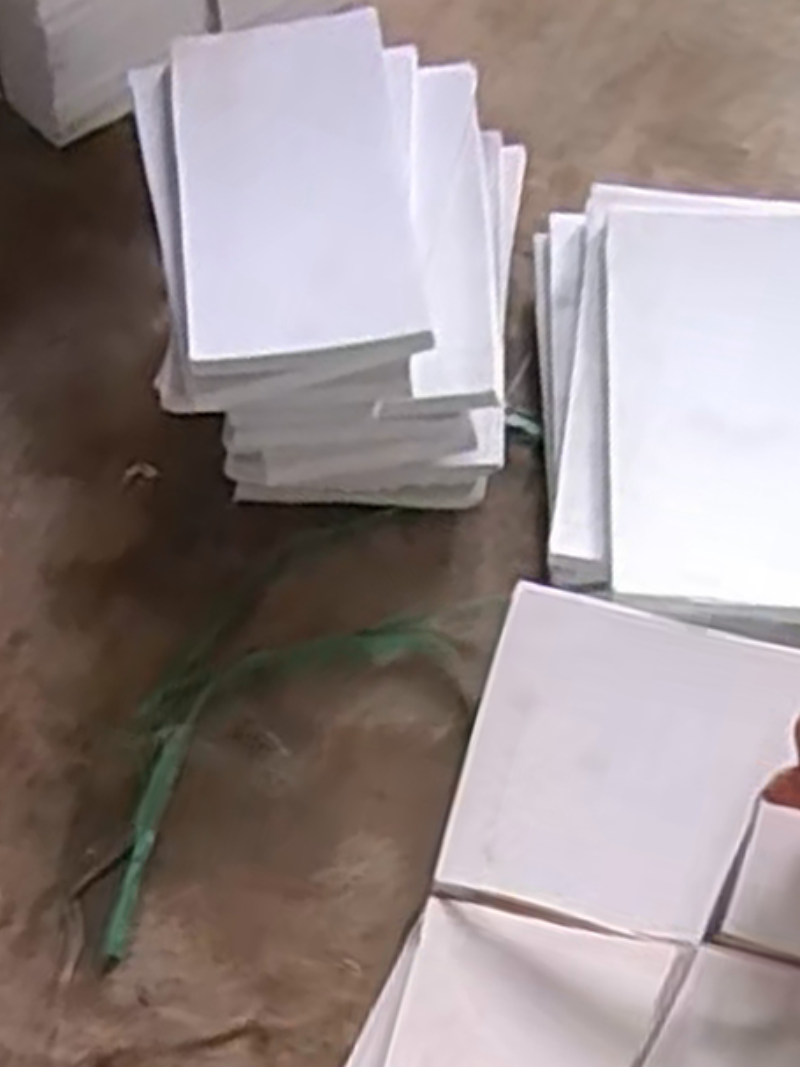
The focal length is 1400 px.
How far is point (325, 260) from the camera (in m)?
0.764
